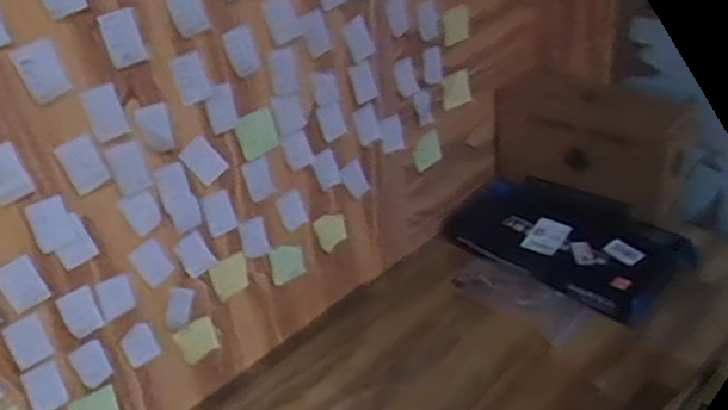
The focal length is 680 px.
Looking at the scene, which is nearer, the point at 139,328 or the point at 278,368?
the point at 139,328

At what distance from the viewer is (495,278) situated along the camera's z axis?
58.09 inches

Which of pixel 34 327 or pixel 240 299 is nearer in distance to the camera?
pixel 34 327

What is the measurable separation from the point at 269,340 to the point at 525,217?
65.4 cm

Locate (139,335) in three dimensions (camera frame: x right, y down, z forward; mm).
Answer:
(-373, 217, 1133)

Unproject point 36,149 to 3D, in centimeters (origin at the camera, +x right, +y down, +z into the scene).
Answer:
(-44.0, -7.5, 91.8)

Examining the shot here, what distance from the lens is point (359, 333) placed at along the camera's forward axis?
1.432 m

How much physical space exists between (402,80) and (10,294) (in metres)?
0.800

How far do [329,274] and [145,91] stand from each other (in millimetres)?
557

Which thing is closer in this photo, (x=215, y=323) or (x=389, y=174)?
(x=215, y=323)

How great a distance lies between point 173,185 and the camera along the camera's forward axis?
1.088 metres

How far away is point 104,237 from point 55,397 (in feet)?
0.872

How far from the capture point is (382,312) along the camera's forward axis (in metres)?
1.456

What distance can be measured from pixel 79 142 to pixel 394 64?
0.618 m

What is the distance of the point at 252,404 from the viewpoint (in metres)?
1.338

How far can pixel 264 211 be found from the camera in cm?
123.4

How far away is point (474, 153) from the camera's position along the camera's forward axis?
1625 mm

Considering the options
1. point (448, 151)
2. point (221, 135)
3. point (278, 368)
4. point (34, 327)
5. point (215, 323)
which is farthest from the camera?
point (448, 151)

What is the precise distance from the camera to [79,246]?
1.004 metres

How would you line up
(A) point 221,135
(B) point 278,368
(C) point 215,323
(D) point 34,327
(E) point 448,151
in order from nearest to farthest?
(D) point 34,327
(A) point 221,135
(C) point 215,323
(B) point 278,368
(E) point 448,151

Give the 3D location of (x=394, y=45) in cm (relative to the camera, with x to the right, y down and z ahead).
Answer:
(5.8, -30.5, 130.8)

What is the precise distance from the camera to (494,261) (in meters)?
1.507

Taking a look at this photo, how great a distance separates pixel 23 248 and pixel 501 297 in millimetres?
919
